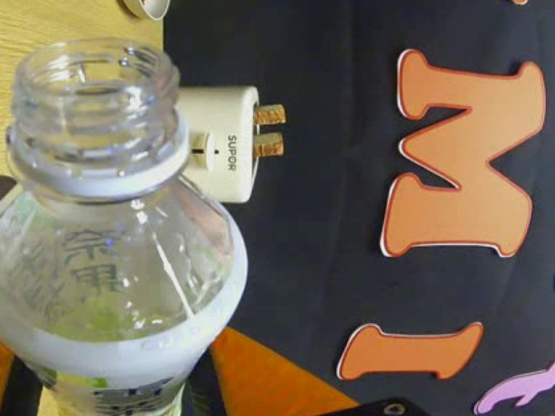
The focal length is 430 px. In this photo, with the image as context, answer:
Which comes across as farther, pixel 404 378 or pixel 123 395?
pixel 404 378

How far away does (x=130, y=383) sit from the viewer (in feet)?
0.29

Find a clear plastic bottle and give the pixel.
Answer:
[107,273]

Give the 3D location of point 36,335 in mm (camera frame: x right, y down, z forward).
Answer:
(-45, 31, 74)

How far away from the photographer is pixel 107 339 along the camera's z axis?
0.255ft

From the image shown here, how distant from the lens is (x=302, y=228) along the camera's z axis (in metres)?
0.69

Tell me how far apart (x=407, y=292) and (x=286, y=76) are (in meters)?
0.45

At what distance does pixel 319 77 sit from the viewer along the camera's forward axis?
0.64 meters

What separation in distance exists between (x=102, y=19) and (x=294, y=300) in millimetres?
565

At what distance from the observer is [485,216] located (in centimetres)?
68.5

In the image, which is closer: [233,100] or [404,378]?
[233,100]

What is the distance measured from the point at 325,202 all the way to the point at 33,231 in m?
0.62

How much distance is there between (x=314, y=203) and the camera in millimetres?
683

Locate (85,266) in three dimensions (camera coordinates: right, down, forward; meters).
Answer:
(-0.035, 0.014, 0.077)

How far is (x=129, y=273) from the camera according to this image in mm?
80

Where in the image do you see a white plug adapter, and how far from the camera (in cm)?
[229, 143], 38.8 cm

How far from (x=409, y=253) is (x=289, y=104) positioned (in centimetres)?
34.0

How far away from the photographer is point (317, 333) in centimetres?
73.8

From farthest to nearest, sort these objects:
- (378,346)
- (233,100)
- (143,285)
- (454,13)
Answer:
(378,346)
(454,13)
(233,100)
(143,285)
